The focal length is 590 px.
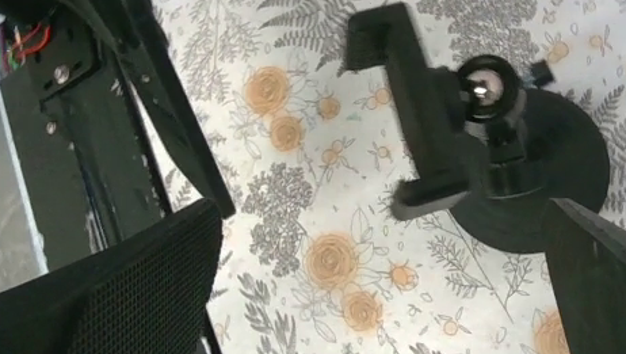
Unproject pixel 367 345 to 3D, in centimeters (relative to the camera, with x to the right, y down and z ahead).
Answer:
(3.9, 11.7, 41.6)

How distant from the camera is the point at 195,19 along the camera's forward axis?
51.9cm

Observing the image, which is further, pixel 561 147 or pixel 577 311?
pixel 561 147

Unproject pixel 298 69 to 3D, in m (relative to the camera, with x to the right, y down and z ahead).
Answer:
(-0.011, -0.086, 0.471)

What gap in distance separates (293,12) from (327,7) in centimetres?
3.0

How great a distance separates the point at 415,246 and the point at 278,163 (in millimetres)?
127

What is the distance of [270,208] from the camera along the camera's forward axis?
463 millimetres

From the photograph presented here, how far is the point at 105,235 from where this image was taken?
0.520 m

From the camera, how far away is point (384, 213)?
1.395 ft

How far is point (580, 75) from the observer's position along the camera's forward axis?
381 mm

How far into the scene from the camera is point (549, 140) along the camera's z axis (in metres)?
0.369

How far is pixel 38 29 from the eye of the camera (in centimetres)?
57.7

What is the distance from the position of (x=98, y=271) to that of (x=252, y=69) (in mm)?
400

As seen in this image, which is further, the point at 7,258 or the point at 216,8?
the point at 7,258

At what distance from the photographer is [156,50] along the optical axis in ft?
0.806

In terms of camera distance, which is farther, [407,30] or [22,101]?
[22,101]

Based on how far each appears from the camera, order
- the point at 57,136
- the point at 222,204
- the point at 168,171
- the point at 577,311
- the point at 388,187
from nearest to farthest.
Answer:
the point at 577,311, the point at 222,204, the point at 388,187, the point at 168,171, the point at 57,136

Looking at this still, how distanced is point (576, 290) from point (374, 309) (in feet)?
0.997

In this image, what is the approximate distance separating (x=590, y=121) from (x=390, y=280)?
0.174 m

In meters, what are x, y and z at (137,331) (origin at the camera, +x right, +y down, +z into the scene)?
(-0.030, 0.026, 0.107)

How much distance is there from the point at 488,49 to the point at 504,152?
0.583 feet

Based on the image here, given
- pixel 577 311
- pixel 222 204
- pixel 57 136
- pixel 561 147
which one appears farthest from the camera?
pixel 57 136

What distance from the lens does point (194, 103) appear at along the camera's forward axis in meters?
0.506
